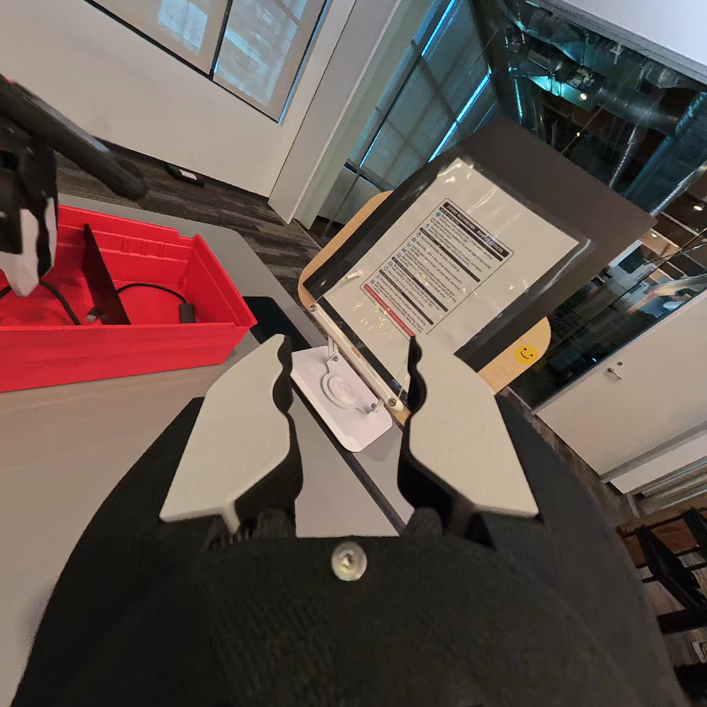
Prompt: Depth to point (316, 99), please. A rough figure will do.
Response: I'd estimate 2904 mm.

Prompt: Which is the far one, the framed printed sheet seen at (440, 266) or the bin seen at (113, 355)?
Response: It would be the framed printed sheet.

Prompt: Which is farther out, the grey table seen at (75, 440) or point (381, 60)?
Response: Point (381, 60) is farther.

